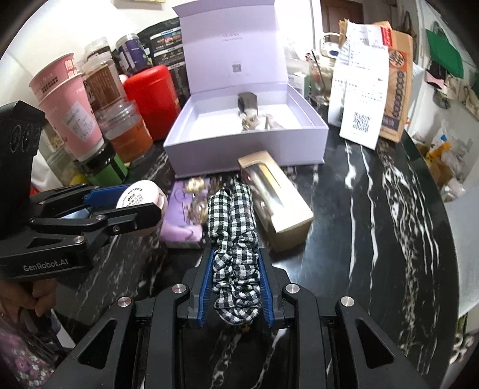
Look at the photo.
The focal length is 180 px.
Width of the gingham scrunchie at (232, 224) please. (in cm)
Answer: 2.6
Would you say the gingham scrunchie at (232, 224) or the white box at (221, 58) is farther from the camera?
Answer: white box
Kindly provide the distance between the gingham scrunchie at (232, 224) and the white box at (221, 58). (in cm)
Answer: 38.4
